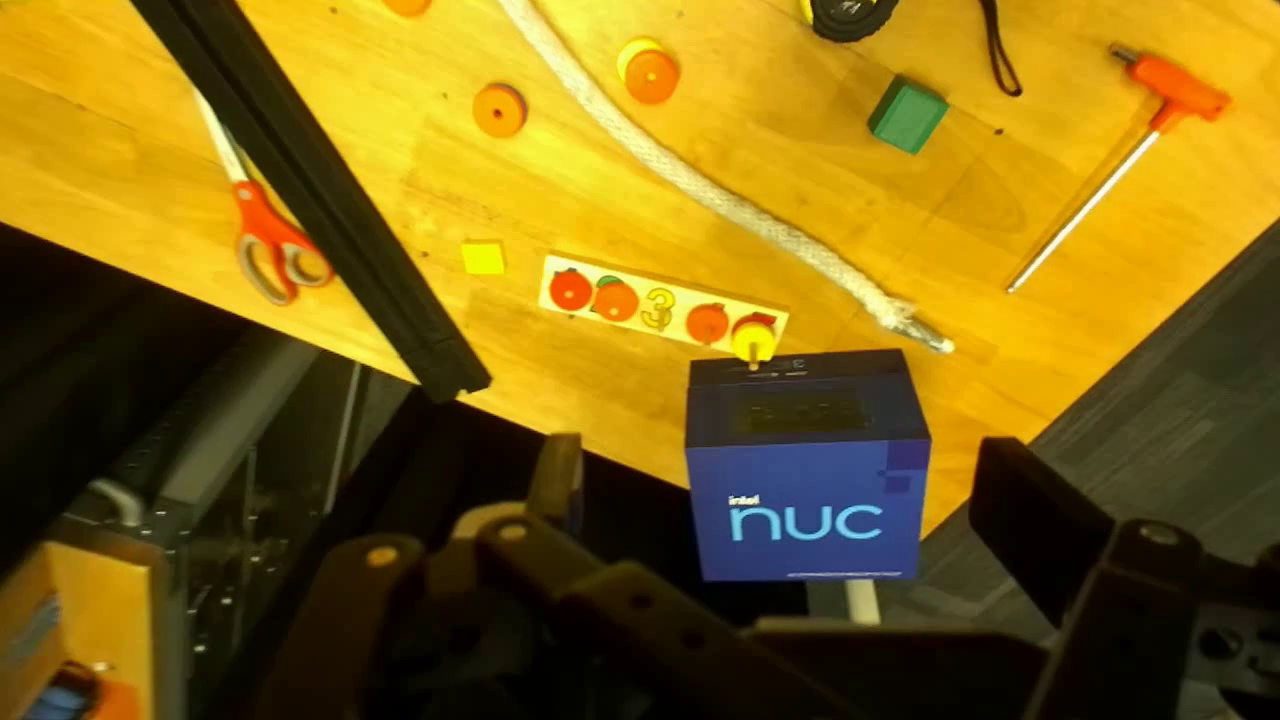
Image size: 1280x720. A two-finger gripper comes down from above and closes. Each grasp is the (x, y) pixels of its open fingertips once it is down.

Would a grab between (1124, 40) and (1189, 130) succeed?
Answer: Yes

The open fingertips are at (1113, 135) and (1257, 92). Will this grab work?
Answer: Yes

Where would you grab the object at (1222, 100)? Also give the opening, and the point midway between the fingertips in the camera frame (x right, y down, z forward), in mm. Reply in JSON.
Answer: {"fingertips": [[1130, 103], [1214, 60]], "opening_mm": 52, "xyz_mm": [363, -193, 504]}

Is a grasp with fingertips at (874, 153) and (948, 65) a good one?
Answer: Yes

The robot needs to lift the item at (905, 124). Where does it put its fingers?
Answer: [[858, 150], [948, 60]]

